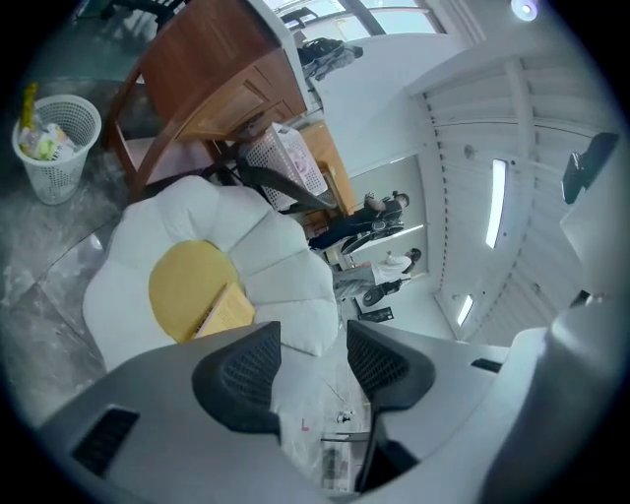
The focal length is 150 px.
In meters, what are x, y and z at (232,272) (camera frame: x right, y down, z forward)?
(-0.328, 0.095, 0.579)

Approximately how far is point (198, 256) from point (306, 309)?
1.460 ft

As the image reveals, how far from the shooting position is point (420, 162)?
2602 mm

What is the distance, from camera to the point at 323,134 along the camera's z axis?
7.691 feet

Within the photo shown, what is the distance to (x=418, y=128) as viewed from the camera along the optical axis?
2156mm

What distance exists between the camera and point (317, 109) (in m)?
1.966

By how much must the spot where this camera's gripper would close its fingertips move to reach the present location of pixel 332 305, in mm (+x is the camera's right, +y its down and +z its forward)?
(81, 192, 518)

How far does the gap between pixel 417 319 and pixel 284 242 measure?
5.798 meters

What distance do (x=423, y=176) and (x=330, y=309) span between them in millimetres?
3808

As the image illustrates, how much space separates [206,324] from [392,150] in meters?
3.680

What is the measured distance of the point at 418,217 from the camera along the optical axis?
346.7 centimetres

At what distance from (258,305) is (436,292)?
6647 millimetres

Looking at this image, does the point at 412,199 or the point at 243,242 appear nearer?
the point at 243,242

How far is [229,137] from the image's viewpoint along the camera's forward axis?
20.43 inches

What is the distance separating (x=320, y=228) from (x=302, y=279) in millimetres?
2332

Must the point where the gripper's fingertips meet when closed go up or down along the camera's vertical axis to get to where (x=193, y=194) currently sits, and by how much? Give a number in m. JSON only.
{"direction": "up", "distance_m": 0.240}

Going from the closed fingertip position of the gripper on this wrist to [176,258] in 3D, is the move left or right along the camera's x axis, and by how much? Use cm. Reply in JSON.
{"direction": "left", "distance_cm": 41.7}

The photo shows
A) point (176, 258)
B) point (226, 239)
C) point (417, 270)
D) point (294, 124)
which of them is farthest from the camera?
point (417, 270)

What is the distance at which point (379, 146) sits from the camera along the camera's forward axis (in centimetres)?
249.6

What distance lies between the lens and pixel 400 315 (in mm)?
4589

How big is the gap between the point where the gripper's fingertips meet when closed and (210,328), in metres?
0.415

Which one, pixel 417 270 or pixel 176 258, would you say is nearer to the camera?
pixel 176 258

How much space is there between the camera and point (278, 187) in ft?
1.905

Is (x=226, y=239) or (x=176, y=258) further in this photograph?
(x=226, y=239)

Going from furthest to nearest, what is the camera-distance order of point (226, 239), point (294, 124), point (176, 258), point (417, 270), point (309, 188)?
1. point (417, 270)
2. point (294, 124)
3. point (309, 188)
4. point (226, 239)
5. point (176, 258)

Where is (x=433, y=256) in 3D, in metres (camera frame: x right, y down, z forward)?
(3.854, 0.222, 3.984)

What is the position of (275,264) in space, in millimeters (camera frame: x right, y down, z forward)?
(-162, 66, 653)
